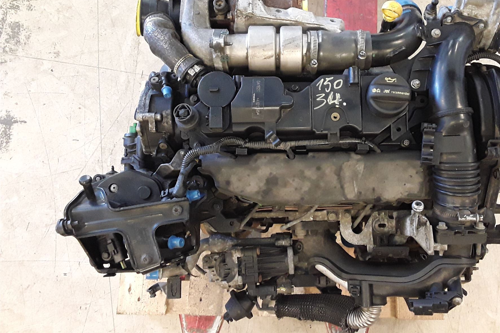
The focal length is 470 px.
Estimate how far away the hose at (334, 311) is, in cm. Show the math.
Edges: (277, 299), (375, 320)
Real size: about 18.1 cm
Size in the image = sqrt((375 - 277)^2 + (320 - 299)^2) = 100 px
Distance = focal length * real size / size in the image = 470 * 18.1 / 100 = 85.1 cm
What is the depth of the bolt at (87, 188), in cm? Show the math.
Edges: (85, 174), (90, 200)
Real size: about 3.7 cm
Size in the image = sqrt((90 - 85)^2 + (200 - 174)^2) = 26 px
Distance = focal length * real size / size in the image = 470 * 3.7 / 26 = 66.9 cm
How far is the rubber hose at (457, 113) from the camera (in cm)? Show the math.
Edges: (450, 33), (457, 219)
Real size: about 28.0 cm
Size in the image = sqrt((457 - 450)^2 + (219 - 33)^2) = 186 px
Distance = focal length * real size / size in the image = 470 * 28.0 / 186 = 70.8 cm
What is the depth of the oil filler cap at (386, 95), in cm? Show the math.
Edges: (366, 96), (411, 96)
Real size: about 6.6 cm
Size in the image = 411 - 366 = 45 px
Distance = focal length * real size / size in the image = 470 * 6.6 / 45 = 68.9 cm
